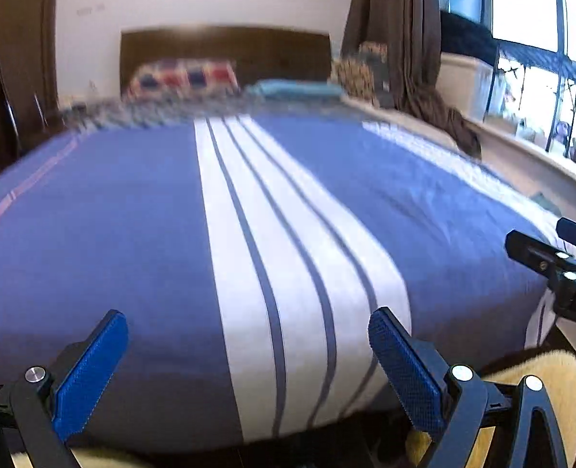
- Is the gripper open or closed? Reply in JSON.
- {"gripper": "open"}
- Give the depth of the point at (x=304, y=201) relative to the camera. Answer in centimeters.
- 45.0 cm
- How far into the scene is the teal folded cloth at (x=298, y=88), counting from the camera, in centimeters?
- 159.1 cm
- Checking: how far is the point at (x=188, y=418) from my camera right now, in centimeters?
- 26.5 cm
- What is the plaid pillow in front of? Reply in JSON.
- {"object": "plaid pillow", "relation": "in front of", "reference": "headboard"}
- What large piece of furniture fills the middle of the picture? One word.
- Bed
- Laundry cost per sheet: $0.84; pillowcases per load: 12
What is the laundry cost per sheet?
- The laundry cost per sheet is $0.84.
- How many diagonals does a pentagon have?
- A pentagon has five diagonals.
- Camera-to-point at (x=320, y=306) range, in centimeters?
- 28.3 cm
